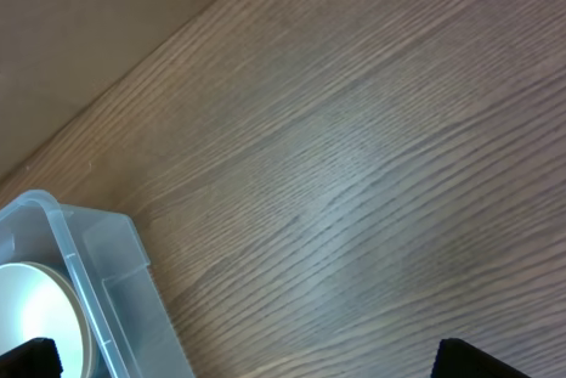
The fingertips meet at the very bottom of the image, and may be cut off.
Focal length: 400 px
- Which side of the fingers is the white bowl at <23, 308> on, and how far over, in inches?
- left by 9.7 in
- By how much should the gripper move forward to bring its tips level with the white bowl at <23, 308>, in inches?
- ~11.3 in
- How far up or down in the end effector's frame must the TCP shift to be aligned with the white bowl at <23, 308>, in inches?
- down by 8.1 in
